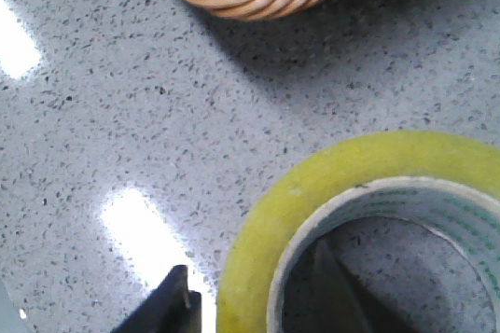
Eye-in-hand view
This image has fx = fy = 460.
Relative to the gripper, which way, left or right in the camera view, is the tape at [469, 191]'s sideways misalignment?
Right.

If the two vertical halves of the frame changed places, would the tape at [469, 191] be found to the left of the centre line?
Yes.

